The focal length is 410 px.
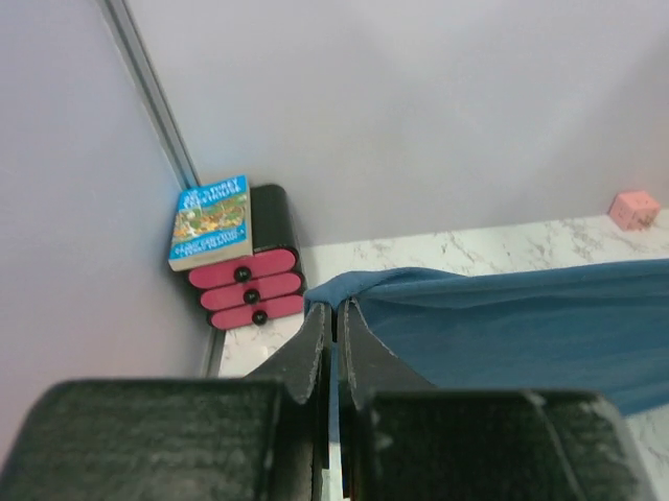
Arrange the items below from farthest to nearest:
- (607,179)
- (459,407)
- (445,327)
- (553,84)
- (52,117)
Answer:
(607,179), (553,84), (52,117), (445,327), (459,407)

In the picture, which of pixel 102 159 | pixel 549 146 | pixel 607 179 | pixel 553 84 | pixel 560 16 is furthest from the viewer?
pixel 607 179

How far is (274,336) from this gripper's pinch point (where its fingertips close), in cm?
65.0

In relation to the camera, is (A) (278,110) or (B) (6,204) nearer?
(B) (6,204)

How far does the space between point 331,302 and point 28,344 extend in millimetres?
389

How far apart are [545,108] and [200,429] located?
842 millimetres

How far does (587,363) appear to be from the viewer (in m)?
0.184

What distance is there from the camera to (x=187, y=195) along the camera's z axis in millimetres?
768

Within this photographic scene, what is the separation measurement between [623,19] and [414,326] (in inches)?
29.02

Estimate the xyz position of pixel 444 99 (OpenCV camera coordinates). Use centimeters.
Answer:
(18.3, -26.7, 71.5)

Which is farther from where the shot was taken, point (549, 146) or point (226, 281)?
point (549, 146)

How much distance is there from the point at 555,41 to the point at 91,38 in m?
0.691

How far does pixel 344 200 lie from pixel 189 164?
311 mm

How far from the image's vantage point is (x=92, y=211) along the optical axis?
503mm

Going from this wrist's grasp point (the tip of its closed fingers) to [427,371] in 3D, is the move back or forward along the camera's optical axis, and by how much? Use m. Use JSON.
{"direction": "forward", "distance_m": 0.034}

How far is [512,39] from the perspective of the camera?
64.9cm

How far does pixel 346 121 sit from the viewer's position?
73.6cm

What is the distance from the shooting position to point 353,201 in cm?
86.1

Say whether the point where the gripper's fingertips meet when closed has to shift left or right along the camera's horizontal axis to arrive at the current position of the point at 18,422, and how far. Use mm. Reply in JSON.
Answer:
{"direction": "left", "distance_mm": 286}

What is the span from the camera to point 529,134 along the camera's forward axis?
76.7 cm

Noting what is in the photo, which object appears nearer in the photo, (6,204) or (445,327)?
(445,327)

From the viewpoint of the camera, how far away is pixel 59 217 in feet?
1.455

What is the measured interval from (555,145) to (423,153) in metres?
0.256

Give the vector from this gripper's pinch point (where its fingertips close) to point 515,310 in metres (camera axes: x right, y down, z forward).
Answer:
(0.079, 0.007, 0.030)

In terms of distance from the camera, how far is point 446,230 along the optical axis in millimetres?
925

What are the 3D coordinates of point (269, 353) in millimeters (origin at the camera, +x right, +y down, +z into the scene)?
(-130, 185, 747)

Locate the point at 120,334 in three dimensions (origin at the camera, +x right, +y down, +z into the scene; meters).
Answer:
(-0.286, 0.108, 0.530)
